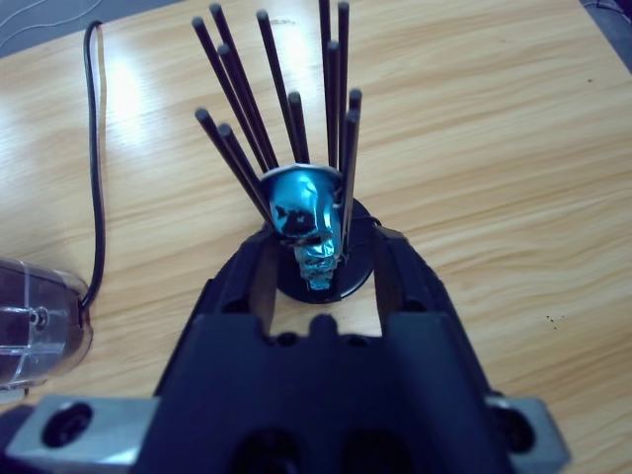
Prompt: Straight-line distance, the blue capsule near 303,212 to point 502,69, in centimetres? Roughly is fine.
Response: 35 cm

Prompt: Would you say the blue capsule near 303,212 is behind point 502,69, depth-wise, from the camera's view?
Response: no

Prompt: Checking: how far is point 514,61 from my camera right now, in centimetres? Roughly is fine.
Response: 32 cm

Prompt: the camera and point 558,202 more than 20 cm apart?
Response: yes

Prompt: How far does point 43,132 lie from the point of view of this shot, in centimetres? Roughly is fine.
Response: 32 cm

Prompt: What's the as-the-crow-flies distance from point 514,61 to point 43,132, in centimetres? Roughly is fine.
Response: 53 cm

Prompt: Which is nearest the camera out of point 115,40 and point 130,289?
Response: point 130,289

Prompt: Tell me how far into the scene point 127,154 sits, measured from the camera. Measure in centimetres. Roughly is fine.
Response: 31 cm

